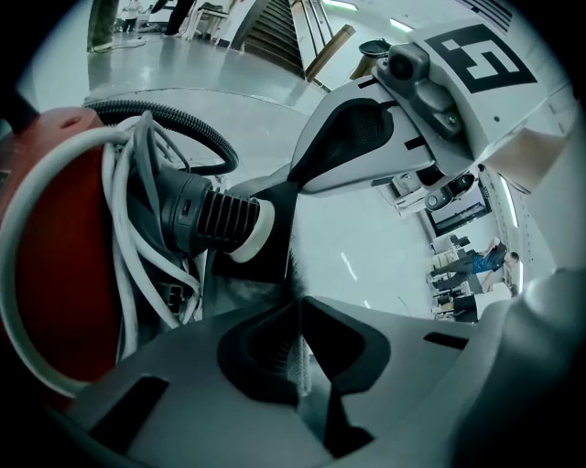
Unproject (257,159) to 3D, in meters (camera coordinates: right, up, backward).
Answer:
(-0.193, 0.371, -0.661)

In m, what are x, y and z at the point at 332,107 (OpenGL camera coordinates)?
(0.031, 0.102, -0.090)

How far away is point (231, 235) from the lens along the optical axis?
9.4 centimetres

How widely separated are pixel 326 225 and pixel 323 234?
7.1 centimetres

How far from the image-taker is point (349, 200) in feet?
3.437

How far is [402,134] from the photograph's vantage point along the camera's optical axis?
0.069 metres

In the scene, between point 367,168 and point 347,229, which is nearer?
point 367,168

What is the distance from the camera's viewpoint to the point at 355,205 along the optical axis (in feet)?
3.558

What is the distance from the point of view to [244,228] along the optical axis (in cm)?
9.8

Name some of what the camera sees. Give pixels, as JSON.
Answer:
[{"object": "white ring", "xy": [255, 232]}]

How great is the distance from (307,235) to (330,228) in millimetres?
200

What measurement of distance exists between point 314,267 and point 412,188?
8.632ft

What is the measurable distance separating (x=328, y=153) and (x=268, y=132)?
58.9 cm

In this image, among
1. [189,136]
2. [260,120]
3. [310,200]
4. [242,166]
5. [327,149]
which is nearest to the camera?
[327,149]

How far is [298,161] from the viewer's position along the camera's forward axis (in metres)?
0.107

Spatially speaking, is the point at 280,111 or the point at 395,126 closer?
the point at 395,126

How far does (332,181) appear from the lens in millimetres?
95

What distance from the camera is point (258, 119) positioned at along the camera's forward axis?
18.06 inches
